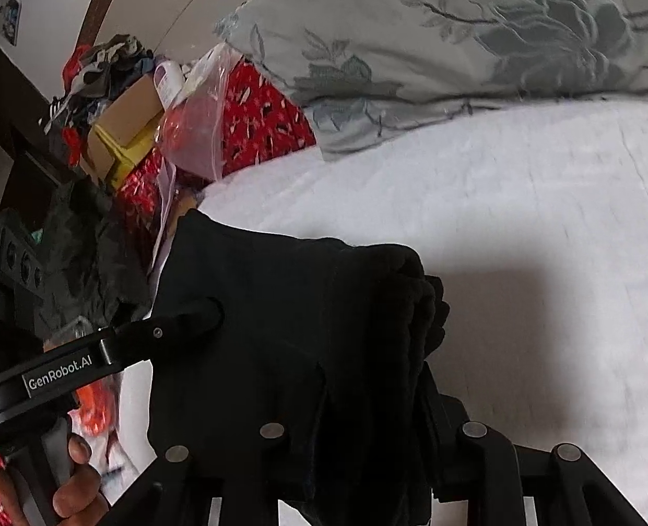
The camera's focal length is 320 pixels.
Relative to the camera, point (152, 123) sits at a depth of 80.8 cm.
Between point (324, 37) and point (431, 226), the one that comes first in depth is point (431, 226).
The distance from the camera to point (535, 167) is 20.7 cm.
